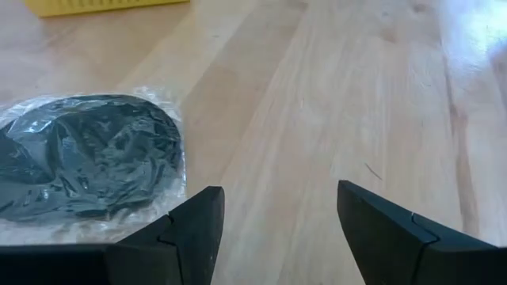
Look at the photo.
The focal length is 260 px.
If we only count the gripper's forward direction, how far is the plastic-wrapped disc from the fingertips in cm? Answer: Roughly 3.5 centimetres
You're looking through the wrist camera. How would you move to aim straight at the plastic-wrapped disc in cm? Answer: Left 10.1 centimetres; up 0.6 centimetres
